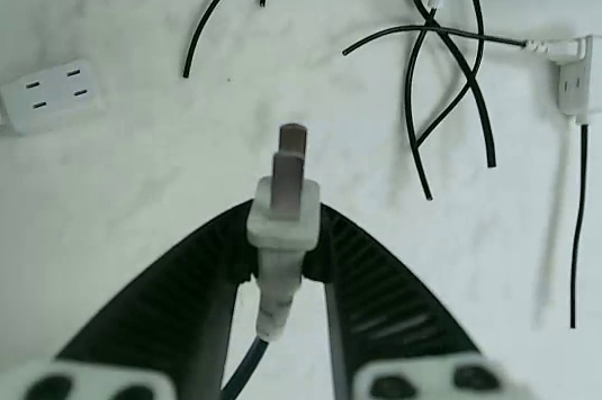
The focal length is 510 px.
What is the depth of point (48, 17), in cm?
31.8
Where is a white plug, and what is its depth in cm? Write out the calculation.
Position in the image: (286, 202)
Edge pixels: (248, 233), (319, 233)
Size in the image = 319 - 248 = 71 px
True size ~ 1.6 cm
Depth = focal length * true size / size in the image = 510 * 1.6 / 71 = 11.5 cm
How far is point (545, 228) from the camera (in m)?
0.338
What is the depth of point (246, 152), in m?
0.319
